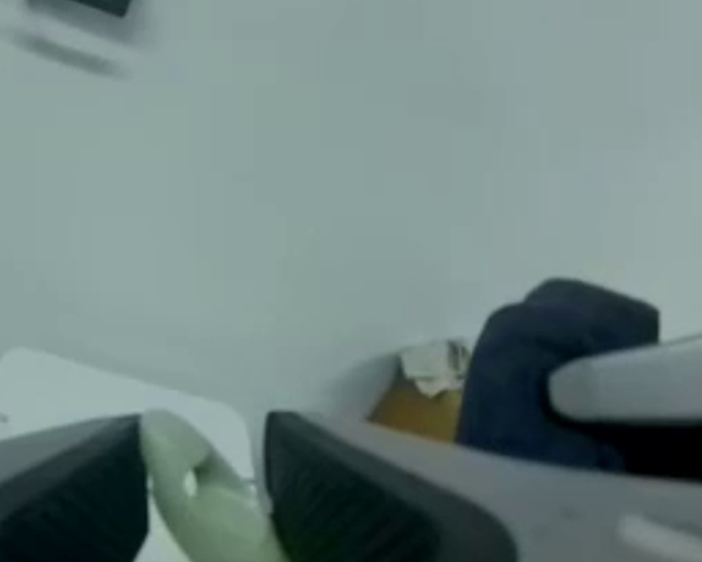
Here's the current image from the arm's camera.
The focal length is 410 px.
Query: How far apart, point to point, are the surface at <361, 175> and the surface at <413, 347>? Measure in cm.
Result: roughly 37.8 centimetres
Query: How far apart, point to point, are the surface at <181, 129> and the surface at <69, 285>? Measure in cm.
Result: roughly 33.1 centimetres
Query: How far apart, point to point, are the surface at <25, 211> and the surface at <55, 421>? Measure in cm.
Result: roughly 33.5 centimetres
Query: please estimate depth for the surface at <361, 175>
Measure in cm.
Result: roughly 68.1 centimetres
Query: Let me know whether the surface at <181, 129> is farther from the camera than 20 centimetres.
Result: yes
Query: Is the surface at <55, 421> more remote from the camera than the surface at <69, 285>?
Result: no
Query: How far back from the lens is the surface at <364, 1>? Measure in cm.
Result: roughly 55.8 centimetres
